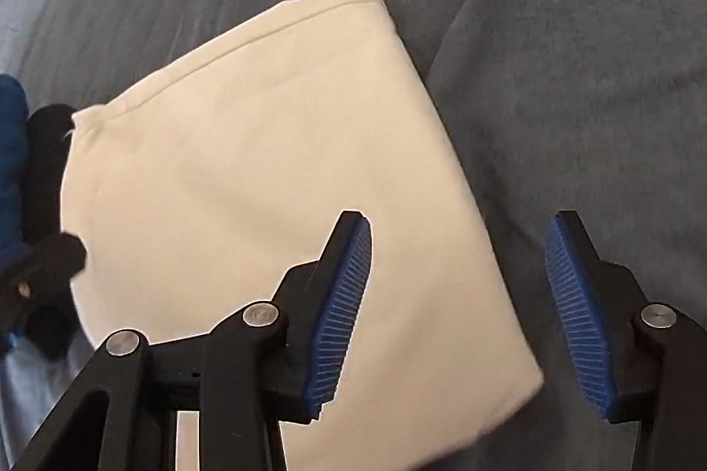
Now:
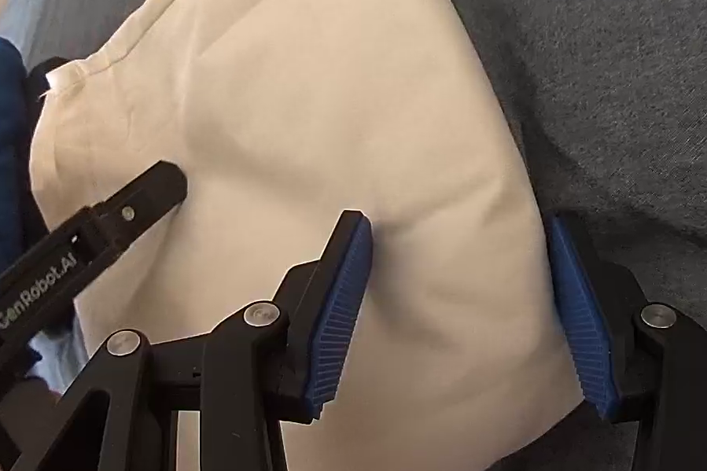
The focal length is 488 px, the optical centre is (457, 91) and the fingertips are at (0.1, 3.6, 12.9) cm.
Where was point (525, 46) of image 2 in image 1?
[497, 157]
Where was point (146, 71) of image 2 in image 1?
[161, 125]
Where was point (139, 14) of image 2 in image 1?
[158, 76]
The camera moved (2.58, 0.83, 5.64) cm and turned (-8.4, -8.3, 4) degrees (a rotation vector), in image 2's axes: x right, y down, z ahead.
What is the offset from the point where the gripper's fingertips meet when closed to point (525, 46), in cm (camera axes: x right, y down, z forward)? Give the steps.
In image 1: (497, 157)
Lens distortion: small
With the camera's turn undone = (497, 157) rotated by (8.4, 8.3, -4) degrees = (571, 80)
Shift in x = 571 − 525 = 46 px
Pixels from centre = 571 − 457 = 114 px
Depth = (focal length × move right − pixels from centre × move ahead) / shift = (488 × 2.58 − 114 × 5.64) / 46 = (1259.04 − 642.96) / 46 = 616.08 / 46 = 13.4 cm
Right of the camera = (x − centre x) × depth / focal length = (525 − 457) × 13.4 / 488 = 1.9 cm
Down from the camera = (y − centre y) × depth / focal length = (46 − 91) × 13.4 / 488 = -1.2 cm
Offset = (right, down, depth) − fingertips = (1.9, -1.2, 13.4) − (0.1, 3.6, 12.9) = (1.8, -4.8, 0.5) cm
Between the fingers? no
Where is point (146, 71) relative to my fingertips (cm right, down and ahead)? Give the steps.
In image 1: (161, 125)
Lens distortion: too large to triangulate
Depth ≈ 17.4 cm
Right of the camera ≈ -13.0 cm
Down from the camera ≈ -0.8 cm
Offset = (right, down, depth) − fingertips = (-13.0, -0.8, 17.4) − (0.1, 3.6, 12.9) = (-13.1, -4.4, 4.5) cm
Between the fingers? no
